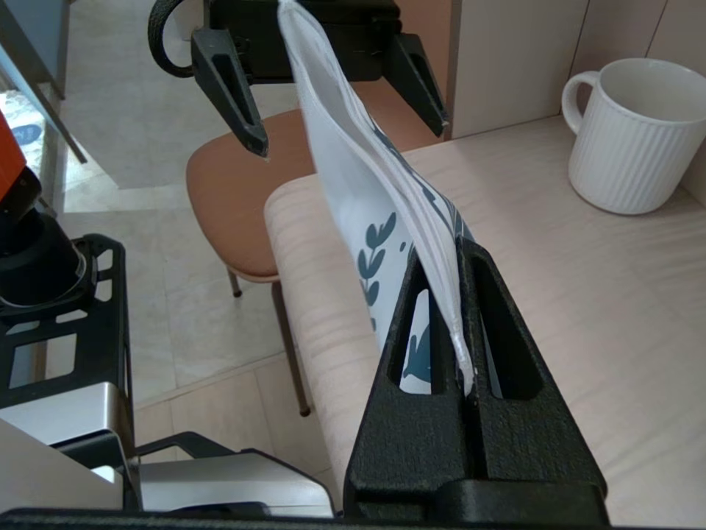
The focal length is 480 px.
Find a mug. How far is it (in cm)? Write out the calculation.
Pixel: (637, 136)
Edges: (584, 199), (665, 61)
Span in pixels = √((665 − 584)² + (199 − 61)²) = 160 px
Physical span ≈ 12.8 cm
Depth = focal length × physical span / span in pixels = 480 × 12.8 / 160 = 38.4 cm
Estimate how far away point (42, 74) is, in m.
2.00
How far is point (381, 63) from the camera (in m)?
0.31
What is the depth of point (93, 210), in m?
1.66
